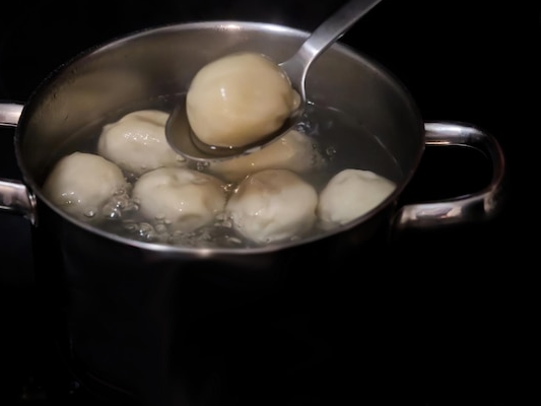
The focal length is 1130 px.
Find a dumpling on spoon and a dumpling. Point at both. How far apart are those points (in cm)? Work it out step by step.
Dumpling on spoon: pixel (239, 99), depth: about 54.9 cm
Dumpling: pixel (272, 158), depth: about 59.1 cm
Gap in the image plane: about 3.3 cm
Depth gap = 59.1 - 54.9 = 4.2 cm
Distance = sqrt(gap in the image plane^2 + depth gap^2) = sqrt(3.3^2 + 4.2^2) = 5.3 cm
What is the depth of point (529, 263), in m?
0.610
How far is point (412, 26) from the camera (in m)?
0.704
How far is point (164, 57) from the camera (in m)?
0.612
